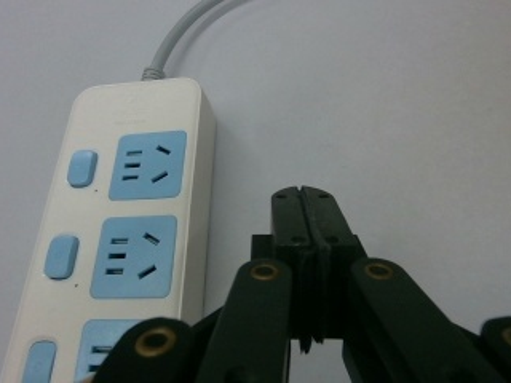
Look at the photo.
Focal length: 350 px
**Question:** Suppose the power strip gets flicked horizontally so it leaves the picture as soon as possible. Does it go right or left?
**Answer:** left

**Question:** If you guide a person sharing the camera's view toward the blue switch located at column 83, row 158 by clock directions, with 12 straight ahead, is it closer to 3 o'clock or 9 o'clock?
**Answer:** 9 o'clock

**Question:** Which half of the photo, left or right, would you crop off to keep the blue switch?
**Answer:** right

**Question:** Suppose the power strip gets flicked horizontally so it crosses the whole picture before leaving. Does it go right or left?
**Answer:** right

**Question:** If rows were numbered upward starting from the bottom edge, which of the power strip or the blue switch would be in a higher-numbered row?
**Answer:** the blue switch

